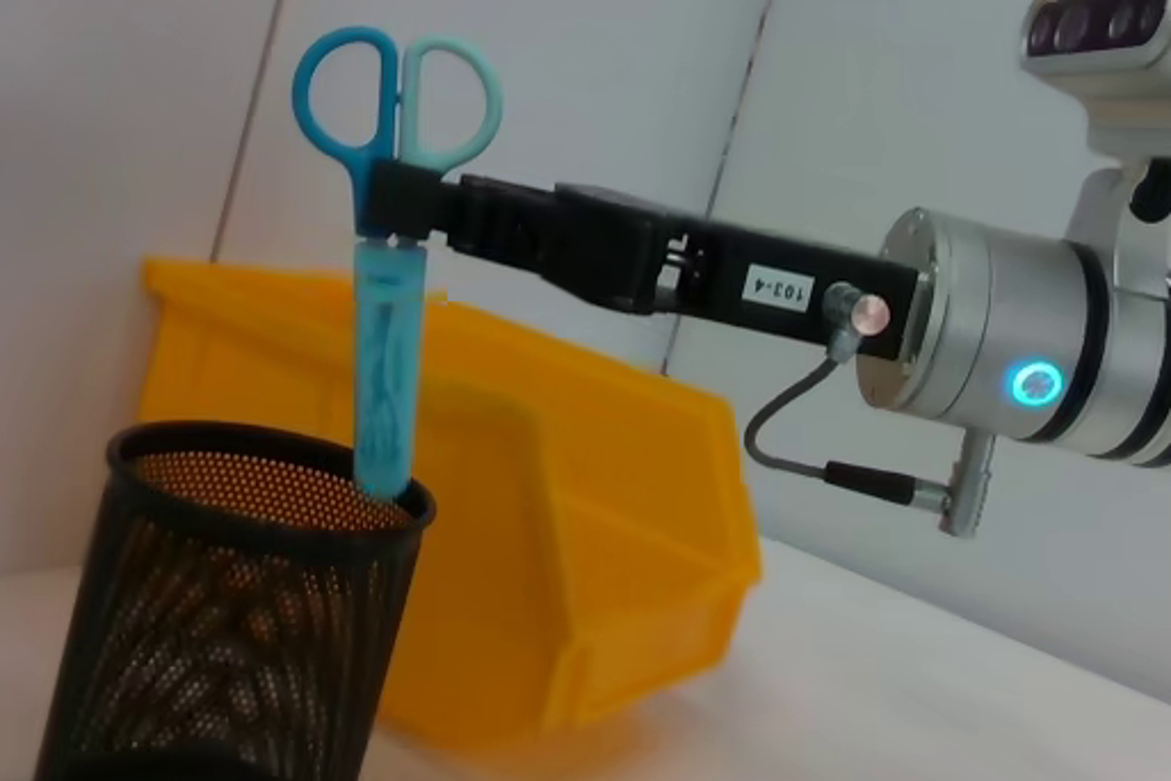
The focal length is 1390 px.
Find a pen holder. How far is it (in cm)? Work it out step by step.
Location: (243, 590)
Edges: (76, 603), (383, 672)
Size in the image = sqrt((383 - 76)**2 + (672 - 603)**2) = 315 px
Real size ~ 7.6 cm
Depth = focal length * real size / size in the image = 1390 * 7.6 / 315 = 33.5 cm
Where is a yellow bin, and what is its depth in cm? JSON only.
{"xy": [562, 608], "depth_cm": 43.0}
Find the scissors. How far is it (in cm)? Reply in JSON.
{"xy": [389, 270], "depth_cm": 36.1}
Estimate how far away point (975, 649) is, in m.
0.748
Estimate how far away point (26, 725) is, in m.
0.410
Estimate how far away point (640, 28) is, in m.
0.770
